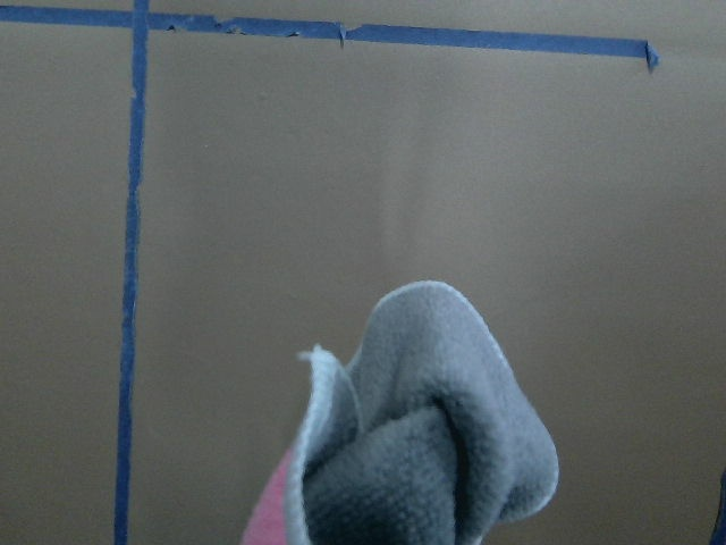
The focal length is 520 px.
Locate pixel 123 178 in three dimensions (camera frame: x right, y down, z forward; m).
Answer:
(-0.154, -0.059, 0.334)

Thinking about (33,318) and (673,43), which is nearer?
(673,43)

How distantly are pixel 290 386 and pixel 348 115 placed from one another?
0.577 feet

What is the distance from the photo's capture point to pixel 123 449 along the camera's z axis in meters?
0.353

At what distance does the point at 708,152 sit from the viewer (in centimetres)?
31.0

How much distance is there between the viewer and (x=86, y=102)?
330 millimetres

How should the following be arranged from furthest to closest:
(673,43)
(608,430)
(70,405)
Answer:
(70,405), (608,430), (673,43)

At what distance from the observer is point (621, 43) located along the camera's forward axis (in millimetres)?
306

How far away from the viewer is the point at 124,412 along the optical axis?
350 millimetres

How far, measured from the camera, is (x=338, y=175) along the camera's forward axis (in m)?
0.325

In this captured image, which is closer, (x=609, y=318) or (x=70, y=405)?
(x=609, y=318)

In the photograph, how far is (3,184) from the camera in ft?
1.113

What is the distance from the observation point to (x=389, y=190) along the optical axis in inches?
12.77

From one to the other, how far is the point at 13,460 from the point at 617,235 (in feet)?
1.396

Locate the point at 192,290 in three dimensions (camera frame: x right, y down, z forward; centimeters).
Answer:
(-11.1, 1.2, 33.9)

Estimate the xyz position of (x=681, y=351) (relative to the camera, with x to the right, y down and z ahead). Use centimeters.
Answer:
(19.6, 5.0, 32.3)

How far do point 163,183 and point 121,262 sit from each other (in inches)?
2.32

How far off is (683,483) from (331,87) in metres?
0.332

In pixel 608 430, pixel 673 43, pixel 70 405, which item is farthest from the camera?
pixel 70 405

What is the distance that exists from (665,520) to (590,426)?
0.079 metres

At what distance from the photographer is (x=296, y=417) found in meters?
0.343

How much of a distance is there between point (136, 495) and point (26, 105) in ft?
0.873

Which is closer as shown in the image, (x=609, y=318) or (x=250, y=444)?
(x=609, y=318)
